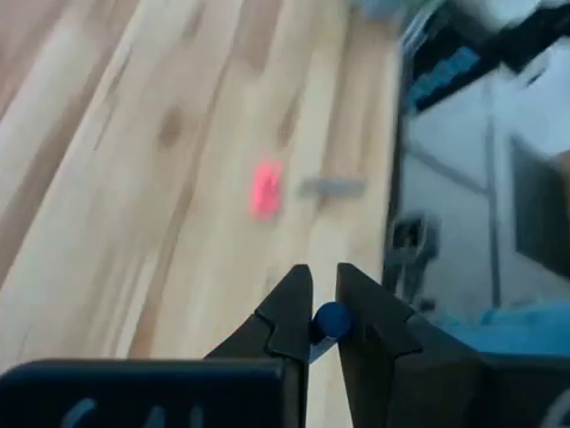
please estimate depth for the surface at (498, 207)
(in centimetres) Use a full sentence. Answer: In camera coordinates, the surface at (498, 207) has a depth of 219.4 cm.
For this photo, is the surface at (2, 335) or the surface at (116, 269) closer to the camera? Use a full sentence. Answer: Of the surface at (2, 335) and the surface at (116, 269), the shallower in depth is the surface at (2, 335).
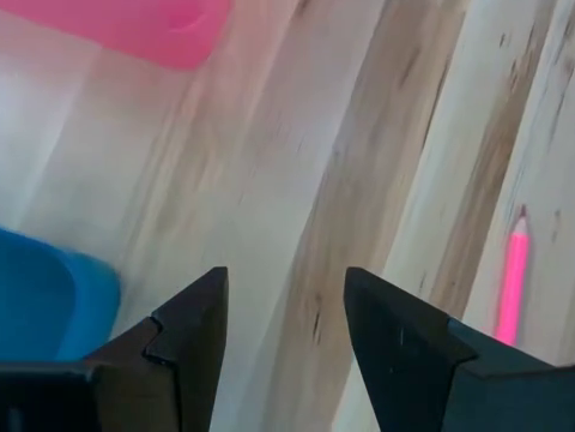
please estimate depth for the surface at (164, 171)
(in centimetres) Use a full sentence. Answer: In camera coordinates, the surface at (164, 171) has a depth of 19.5 cm.
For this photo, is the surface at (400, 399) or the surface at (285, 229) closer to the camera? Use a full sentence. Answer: Of the surface at (400, 399) and the surface at (285, 229), the shallower in depth is the surface at (400, 399).
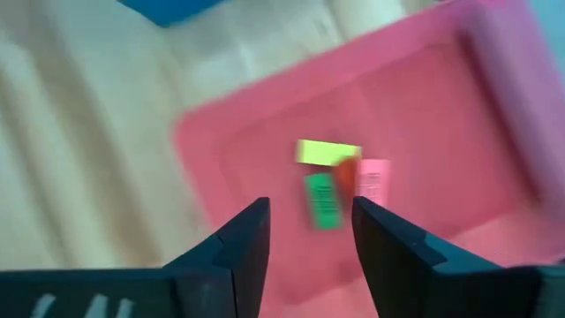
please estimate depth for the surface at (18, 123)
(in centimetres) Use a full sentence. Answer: In camera coordinates, the surface at (18, 123) has a depth of 25.3 cm.
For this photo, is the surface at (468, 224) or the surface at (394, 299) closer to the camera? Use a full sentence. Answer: Of the surface at (468, 224) and the surface at (394, 299), the shallower in depth is the surface at (394, 299).
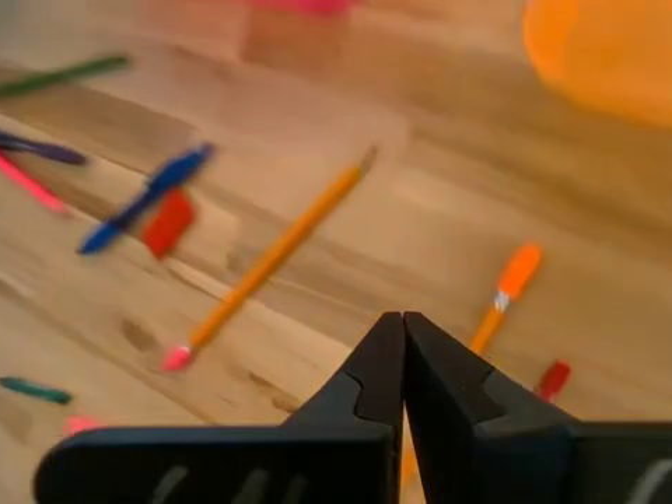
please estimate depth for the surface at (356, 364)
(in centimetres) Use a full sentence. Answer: In camera coordinates, the surface at (356, 364) has a depth of 7.6 cm.
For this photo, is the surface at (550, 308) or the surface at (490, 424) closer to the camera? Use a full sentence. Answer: Of the surface at (550, 308) and the surface at (490, 424), the shallower in depth is the surface at (490, 424).
